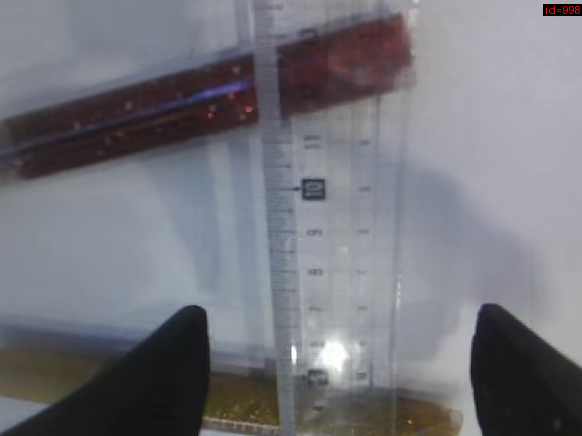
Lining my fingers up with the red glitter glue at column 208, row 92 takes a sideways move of 0.03 m left.
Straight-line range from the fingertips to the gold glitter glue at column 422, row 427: 0.04 m.
